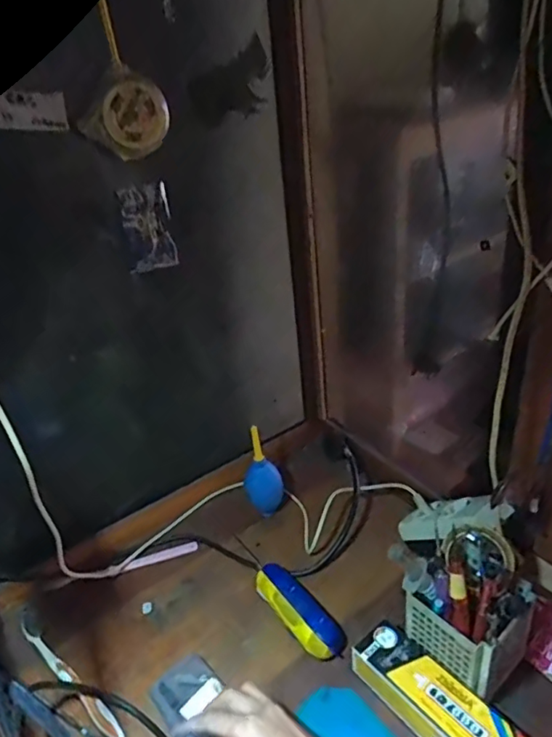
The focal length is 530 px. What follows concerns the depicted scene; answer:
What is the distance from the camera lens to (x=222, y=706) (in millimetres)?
417

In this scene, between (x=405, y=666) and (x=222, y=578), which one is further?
(x=222, y=578)

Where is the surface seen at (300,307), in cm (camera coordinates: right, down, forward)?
(3.2, -8.2, 71.1)

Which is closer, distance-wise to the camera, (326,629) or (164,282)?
(326,629)

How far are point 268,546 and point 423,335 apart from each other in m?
0.483

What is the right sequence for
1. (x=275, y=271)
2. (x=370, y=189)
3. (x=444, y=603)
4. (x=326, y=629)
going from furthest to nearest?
(x=370, y=189)
(x=275, y=271)
(x=326, y=629)
(x=444, y=603)

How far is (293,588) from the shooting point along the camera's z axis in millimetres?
566

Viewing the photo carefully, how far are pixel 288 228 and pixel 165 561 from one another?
0.434 meters

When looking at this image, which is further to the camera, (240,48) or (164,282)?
(164,282)

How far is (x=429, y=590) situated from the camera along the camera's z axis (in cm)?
47.4

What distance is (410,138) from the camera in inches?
28.57

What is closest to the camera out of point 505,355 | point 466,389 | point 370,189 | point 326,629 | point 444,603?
point 505,355

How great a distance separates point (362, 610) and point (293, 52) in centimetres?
61.3

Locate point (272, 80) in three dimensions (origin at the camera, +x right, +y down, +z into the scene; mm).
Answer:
(-4, -305, 565)

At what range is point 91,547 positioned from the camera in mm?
646

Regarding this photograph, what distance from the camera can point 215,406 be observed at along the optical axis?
76.8 cm

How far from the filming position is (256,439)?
64.0 centimetres

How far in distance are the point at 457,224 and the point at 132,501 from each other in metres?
0.643

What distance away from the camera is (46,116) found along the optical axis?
45.9cm

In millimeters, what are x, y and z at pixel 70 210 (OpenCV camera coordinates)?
(-352, -271, 917)

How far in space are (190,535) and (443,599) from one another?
0.328 meters

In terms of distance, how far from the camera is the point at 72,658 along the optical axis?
56.1cm

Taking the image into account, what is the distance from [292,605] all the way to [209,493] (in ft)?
0.663
